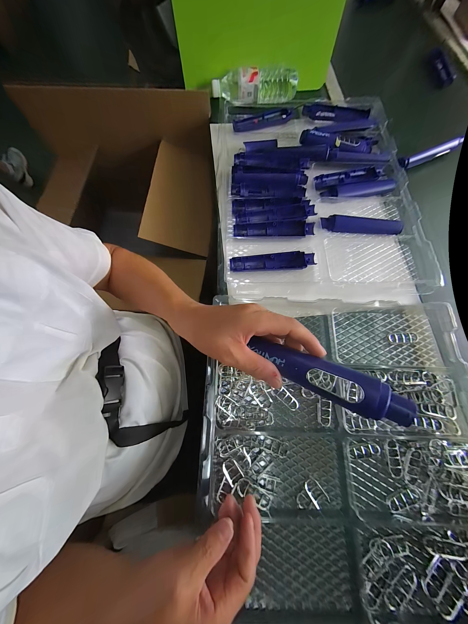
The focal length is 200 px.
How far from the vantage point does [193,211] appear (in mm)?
686

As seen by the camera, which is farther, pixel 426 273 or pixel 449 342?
pixel 426 273

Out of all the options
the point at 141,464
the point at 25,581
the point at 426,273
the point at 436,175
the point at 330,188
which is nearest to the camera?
the point at 25,581

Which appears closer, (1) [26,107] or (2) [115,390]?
(2) [115,390]

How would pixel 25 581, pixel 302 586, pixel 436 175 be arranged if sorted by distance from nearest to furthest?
pixel 25 581 → pixel 302 586 → pixel 436 175

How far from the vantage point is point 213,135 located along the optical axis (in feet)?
1.81

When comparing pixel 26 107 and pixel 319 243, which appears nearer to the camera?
pixel 319 243

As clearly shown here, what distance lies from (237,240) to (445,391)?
46.1 cm

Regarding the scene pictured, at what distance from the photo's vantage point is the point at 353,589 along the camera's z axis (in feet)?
0.89

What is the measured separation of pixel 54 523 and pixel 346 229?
2.076 feet

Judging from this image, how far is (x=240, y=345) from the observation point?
0.22 m

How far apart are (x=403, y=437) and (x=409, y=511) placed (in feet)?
0.32

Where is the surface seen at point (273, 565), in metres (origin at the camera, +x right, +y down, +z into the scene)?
(0.054, 0.345, 0.279)

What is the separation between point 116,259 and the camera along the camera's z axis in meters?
0.34

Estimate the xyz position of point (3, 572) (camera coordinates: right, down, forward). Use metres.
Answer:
(-0.190, 0.215, 0.169)

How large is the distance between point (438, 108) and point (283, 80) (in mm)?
466

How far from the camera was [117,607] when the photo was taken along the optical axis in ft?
0.67

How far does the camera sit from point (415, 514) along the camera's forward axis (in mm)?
294

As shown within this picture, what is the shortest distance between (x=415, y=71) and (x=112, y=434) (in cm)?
139.0

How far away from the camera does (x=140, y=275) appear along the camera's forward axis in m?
0.32

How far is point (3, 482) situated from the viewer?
192mm

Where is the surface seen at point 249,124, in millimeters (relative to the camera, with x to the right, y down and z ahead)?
(41, -505, 552)

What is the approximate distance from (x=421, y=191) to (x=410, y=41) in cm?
86.1
